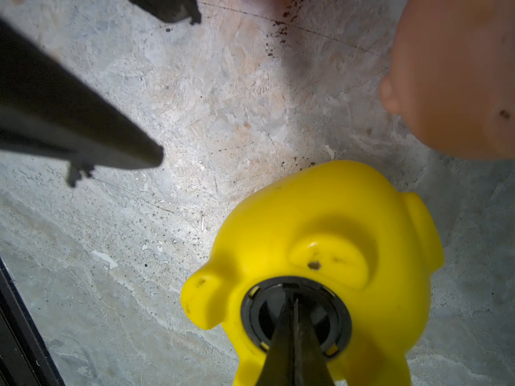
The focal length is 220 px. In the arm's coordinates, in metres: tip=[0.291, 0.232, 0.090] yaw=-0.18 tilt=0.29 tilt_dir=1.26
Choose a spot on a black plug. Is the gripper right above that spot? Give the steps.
Black plug: pixel (266, 314)
Where the gripper would land: (287, 237)
Error right in the picture ~ -0.010 m
Error up in the picture ~ 0.001 m
Picture right, in the arm's axes = (cos(yaw), sin(yaw)) = (cos(-0.18), sin(-0.18)) = (0.984, -0.179)
Picture up, in the arm's axes = (-sin(yaw), cos(yaw)) = (0.179, 0.984)
Move = error right * picture right + error up * picture up = -0.010 * (0.984, -0.179) + 0.001 * (0.179, 0.984) = (-0.010, 0.003) m
Goal = tip + move = (0.291, 0.232) + (-0.010, 0.003) = (0.281, 0.235) m
Length of the move = sqrt((-0.010)**2 + 0.003**2) = 0.010 m
Lined up (within 0.02 m)? 0.010 < 0.02, so yes
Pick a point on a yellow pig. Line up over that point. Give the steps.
Yellow pig: pixel (310, 234)
Where the gripper would land: (287, 237)
Error right in the picture ~ 0.006 m
Error up in the picture ~ 0.039 m
Picture right, in the arm's axes = (cos(yaw), sin(yaw)) = (cos(-0.18), sin(-0.18)) = (0.984, -0.179)
Picture up, in the arm's axes = (-sin(yaw), cos(yaw)) = (0.179, 0.984)
Move = error right * picture right + error up * picture up = 0.006 * (0.984, -0.179) + 0.039 * (0.179, 0.984) = (0.013, 0.037) m
Goal = tip + move = (0.291, 0.232) + (0.013, 0.037) = (0.304, 0.269) m
Length of the move = sqrt(0.013**2 + 0.037**2) = 0.039 m
Lined up to begin with (within 0.02 m)? 0.039 >= 0.02, so no
